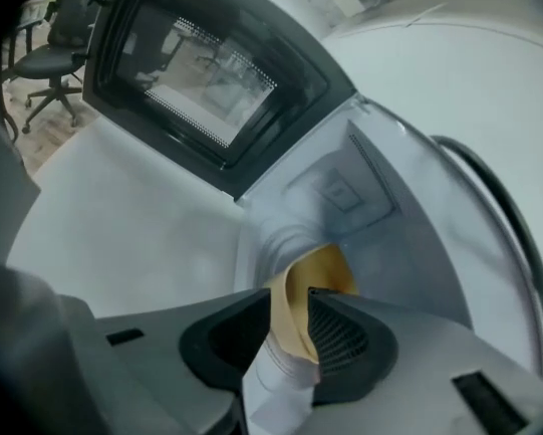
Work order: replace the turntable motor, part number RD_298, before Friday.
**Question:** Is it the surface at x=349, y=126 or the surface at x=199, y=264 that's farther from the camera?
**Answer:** The surface at x=199, y=264.

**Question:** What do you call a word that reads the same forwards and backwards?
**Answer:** It is called a palindrome.

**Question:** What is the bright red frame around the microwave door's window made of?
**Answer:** The frame is black, not red.

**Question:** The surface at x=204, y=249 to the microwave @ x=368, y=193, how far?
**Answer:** 12.0 inches.

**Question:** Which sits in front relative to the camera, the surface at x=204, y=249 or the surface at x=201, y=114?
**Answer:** The surface at x=201, y=114.

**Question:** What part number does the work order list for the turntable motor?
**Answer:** The part number is RD_298.

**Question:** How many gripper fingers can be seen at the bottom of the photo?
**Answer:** There are two gripper fingers.

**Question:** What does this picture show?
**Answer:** A two-fingered gripper holds a cup-like object with a yellowish inside in front of an open white microwave, with an office chair in the background.

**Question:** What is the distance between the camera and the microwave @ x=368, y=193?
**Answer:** 10.1 inches.

